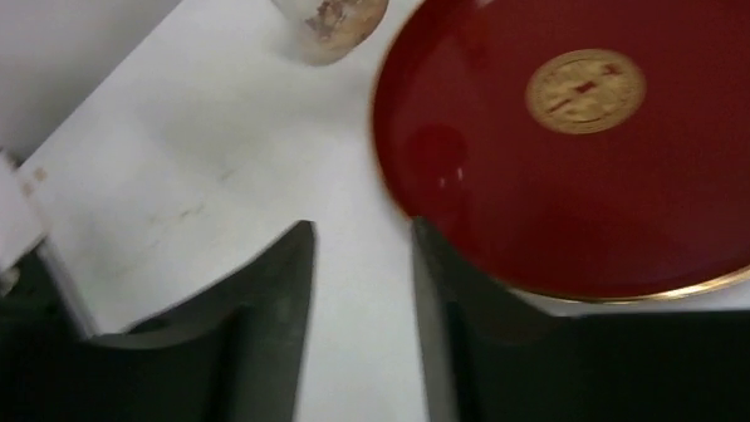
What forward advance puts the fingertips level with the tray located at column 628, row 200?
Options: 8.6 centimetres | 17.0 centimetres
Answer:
8.6 centimetres
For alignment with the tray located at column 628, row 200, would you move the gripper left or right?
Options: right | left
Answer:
right
